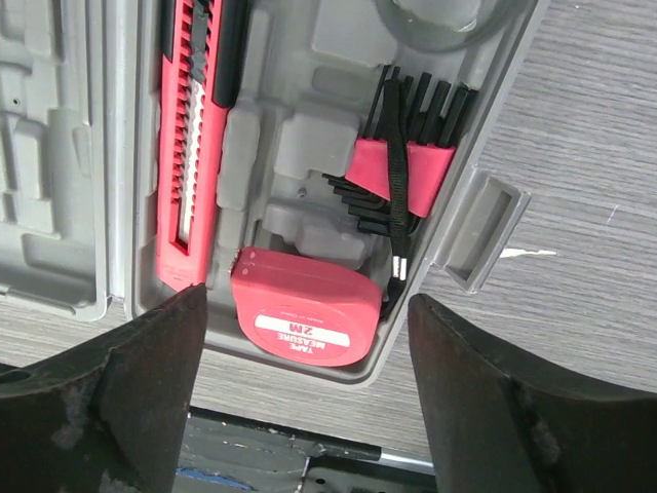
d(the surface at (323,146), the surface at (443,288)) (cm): 9.1
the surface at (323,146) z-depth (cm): 16.1
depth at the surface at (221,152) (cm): 16.7
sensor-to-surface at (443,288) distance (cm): 20.8
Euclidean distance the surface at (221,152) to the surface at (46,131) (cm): 6.8
